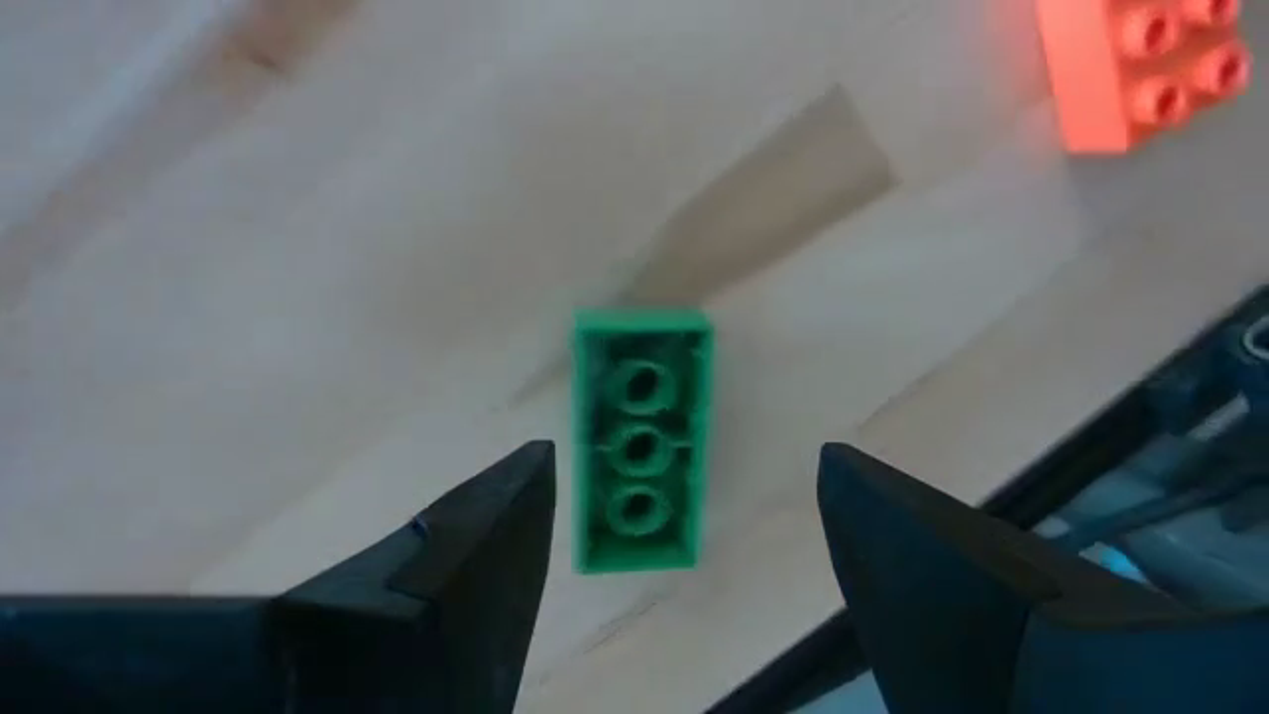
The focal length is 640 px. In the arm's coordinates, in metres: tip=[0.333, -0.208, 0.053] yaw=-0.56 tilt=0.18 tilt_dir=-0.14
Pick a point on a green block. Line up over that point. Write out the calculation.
Green block: at (641, 348)
Where the gripper would land: (653, 396)
Gap right in the image ≈ -0.002 m
Gap up in the image ≈ 0.011 m
Image right, in the arm's axes = (cos(yaw), sin(yaw)) = (cos(-0.56), sin(-0.56)) = (0.847, -0.531)
Image up, in the arm's axes = (-sin(yaw), cos(yaw)) = (0.531, 0.847)
Move = gap right × image right + gap up × image up = -0.002 × (0.847, -0.531) + 0.011 × (0.531, 0.847) = (0.004, 0.010) m
New position = tip + move = (0.333, -0.208) + (0.004, 0.010) = (0.337, -0.198) m
Distance to move = √(0.004² + 0.010²) = 0.011 m
Lined up before moving (within 0.02 m)? 0.011 < 0.02, so yes
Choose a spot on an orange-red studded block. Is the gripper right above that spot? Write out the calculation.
Orange-red studded block: at (1147, 56)
Where the gripper would land: (653, 396)
Gap right in the image ≈ 0.115 m
Gap up in the image ≈ 0.074 m
Image right, in the arm's axes = (cos(yaw), sin(yaw)) = (cos(-0.56), sin(-0.56)) = (0.847, -0.531)
Image up, in the arm's axes = (-sin(yaw), cos(yaw)) = (0.531, 0.847)
Move = gap right × image right + gap up × image up = 0.115 × (0.847, -0.531) + 0.074 × (0.531, 0.847) = (0.137, 0.002) m
New position = tip + move = (0.333, -0.208) + (0.137, 0.002) = (0.470, -0.206) m
Distance to move = √(0.137² + 0.002²) = 0.137 m
Lined up (within 0.02 m)? 0.137 ≥ 0.02, so no
